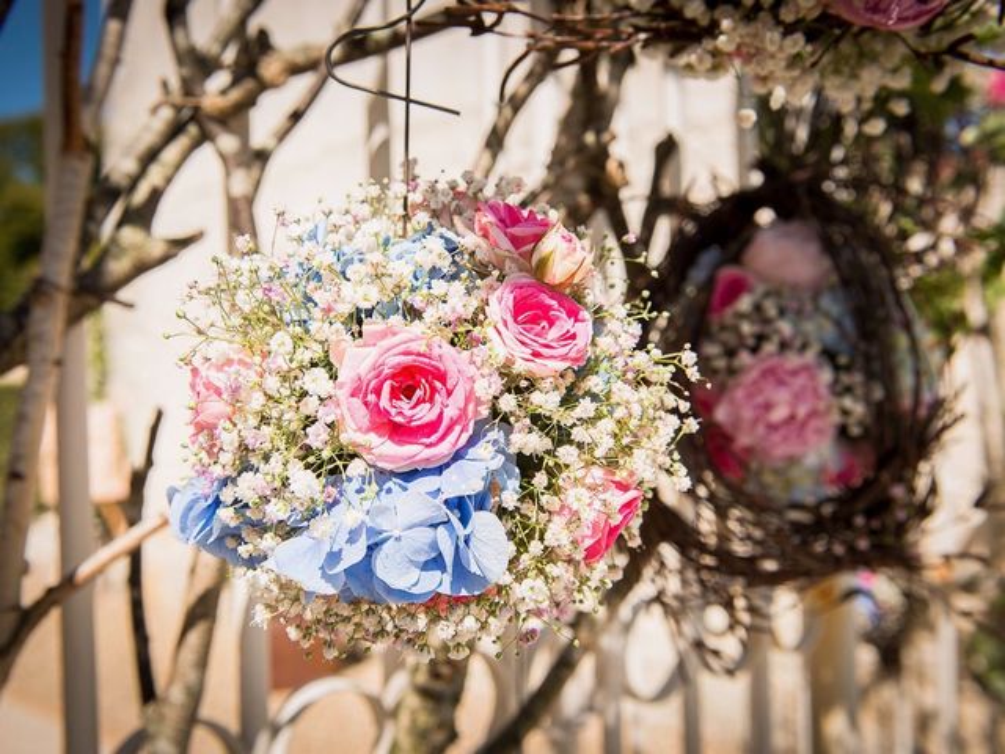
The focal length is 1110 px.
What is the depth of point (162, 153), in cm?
64.2
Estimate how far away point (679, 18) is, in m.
0.56
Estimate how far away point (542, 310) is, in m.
0.43
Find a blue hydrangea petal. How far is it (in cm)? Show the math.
Pixel: (305, 564)
Edges: (278, 545), (339, 588)
Apparent span = sqrt((339 - 278)^2 + (588 - 545)^2) = 75 px
True span: about 2.7 cm
Distance from the camera = focal length * true span / apparent span = 1110 * 2.7 / 75 = 40.0 cm
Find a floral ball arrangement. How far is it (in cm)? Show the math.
Pixel: (424, 421)
Edges: (193, 435), (683, 398)
Apparent span = sqrt((683 - 193)^2 + (435 - 398)^2) = 491 px
True span: about 19.1 cm
Distance from the camera = focal length * true span / apparent span = 1110 * 19.1 / 491 = 43.2 cm
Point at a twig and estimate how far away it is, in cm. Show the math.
Pixel: (138, 569)
Edges: (142, 701), (157, 409)
Apparent span = sqrt((157 - 142)^2 + (701 - 409)^2) = 292 px
True span: about 16.9 cm
Distance from the camera = focal length * true span / apparent span = 1110 * 16.9 / 292 = 64.2 cm
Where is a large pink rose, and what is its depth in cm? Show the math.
Pixel: (404, 398)
Edges: (358, 341), (451, 454)
Apparent span = sqrt((451 - 358)^2 + (454 - 341)^2) = 146 px
True span: about 5.4 cm
Distance from the camera = focal length * true span / apparent span = 1110 * 5.4 / 146 = 41.1 cm
